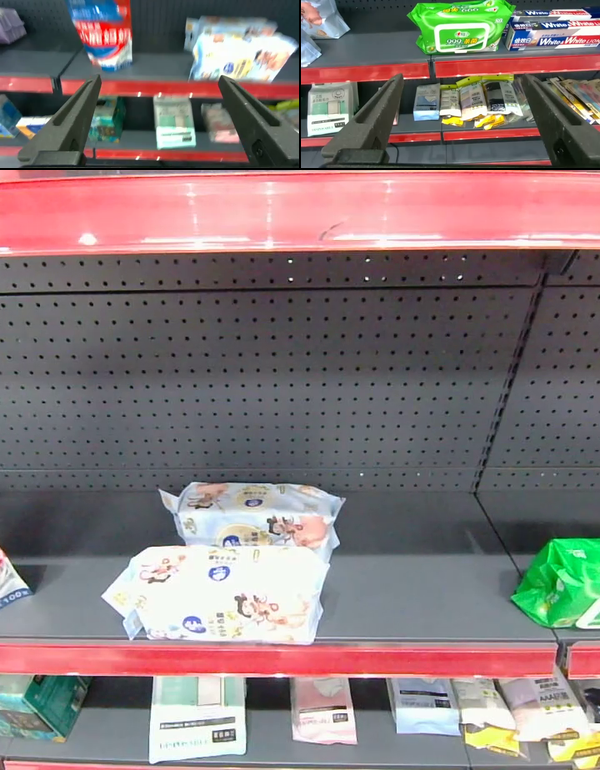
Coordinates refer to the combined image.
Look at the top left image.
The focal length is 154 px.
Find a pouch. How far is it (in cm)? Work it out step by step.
Position in the image: (102, 32)
Opposite edges: (79, 35), (132, 35)
Size in the image = 132 - 79 = 53 px
True size: about 13.2 cm
Depth = focal length * true size / size in the image = 154 * 13.2 / 53 = 38.4 cm
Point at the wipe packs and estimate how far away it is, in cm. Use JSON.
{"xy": [238, 49], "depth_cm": 34.8}
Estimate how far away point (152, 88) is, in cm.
40.7
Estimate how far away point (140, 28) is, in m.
0.602
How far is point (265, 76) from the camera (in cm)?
38.9
